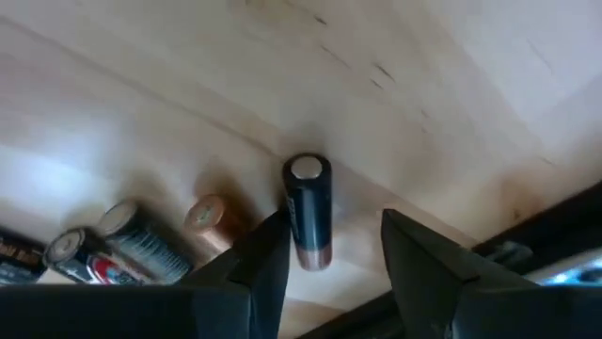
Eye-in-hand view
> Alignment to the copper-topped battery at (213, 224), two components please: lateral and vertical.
3.8 cm to the left, 0.9 cm up
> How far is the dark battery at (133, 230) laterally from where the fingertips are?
6.6 cm to the left
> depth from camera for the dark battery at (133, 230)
9.7 cm
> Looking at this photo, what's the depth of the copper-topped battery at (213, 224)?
9.1 cm
